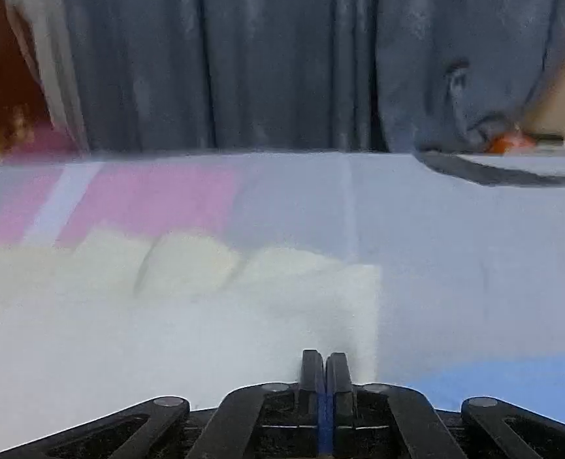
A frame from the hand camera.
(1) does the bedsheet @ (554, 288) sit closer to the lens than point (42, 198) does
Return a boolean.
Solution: True
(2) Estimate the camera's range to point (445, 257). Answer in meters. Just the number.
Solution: 0.206
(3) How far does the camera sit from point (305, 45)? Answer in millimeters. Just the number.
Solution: 1035
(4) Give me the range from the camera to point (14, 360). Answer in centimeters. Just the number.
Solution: 17.4
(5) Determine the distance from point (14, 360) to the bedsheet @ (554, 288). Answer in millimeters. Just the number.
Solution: 228
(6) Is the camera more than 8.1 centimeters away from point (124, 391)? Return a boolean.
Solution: True
